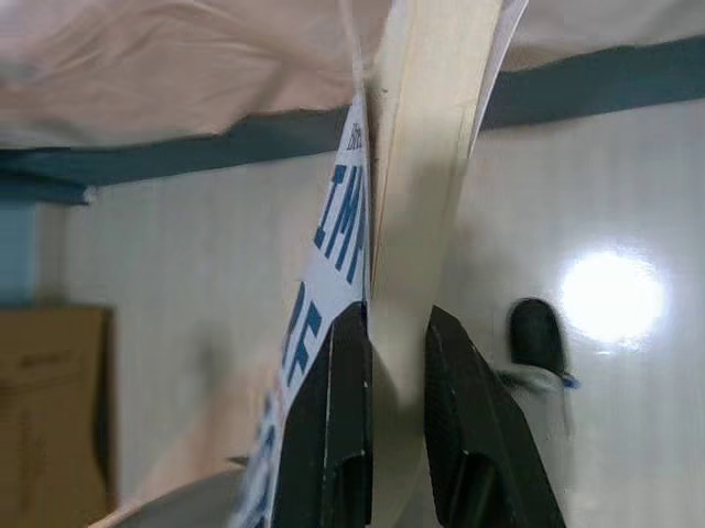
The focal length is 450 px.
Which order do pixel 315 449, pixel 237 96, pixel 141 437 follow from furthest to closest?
1. pixel 141 437
2. pixel 237 96
3. pixel 315 449

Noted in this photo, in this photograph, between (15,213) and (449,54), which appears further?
(15,213)

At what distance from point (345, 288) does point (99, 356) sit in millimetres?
971

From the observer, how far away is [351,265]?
0.129 meters

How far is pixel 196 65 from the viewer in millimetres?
435

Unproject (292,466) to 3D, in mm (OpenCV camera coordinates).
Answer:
(-9, 31, 66)

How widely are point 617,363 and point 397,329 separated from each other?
0.616m

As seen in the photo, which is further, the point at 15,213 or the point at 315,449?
the point at 15,213

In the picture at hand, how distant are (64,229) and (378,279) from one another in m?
1.207

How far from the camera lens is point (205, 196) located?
91.6 centimetres

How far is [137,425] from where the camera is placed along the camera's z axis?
2.976 ft

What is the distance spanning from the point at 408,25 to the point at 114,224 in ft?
3.530

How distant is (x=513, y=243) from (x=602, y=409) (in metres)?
0.248

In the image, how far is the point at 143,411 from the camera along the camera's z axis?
906 mm

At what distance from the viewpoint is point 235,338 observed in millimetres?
855

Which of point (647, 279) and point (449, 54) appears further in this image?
point (647, 279)

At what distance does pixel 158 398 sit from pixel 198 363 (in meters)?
0.121

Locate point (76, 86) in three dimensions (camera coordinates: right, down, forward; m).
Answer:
(-0.298, -0.187, 0.477)

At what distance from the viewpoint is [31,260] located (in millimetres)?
1039

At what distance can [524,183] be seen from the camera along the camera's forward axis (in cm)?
63.9

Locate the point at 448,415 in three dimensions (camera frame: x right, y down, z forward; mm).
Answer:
(16, 26, 75)

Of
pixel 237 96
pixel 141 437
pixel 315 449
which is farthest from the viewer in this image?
pixel 141 437

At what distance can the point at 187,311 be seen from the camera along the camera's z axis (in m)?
0.898
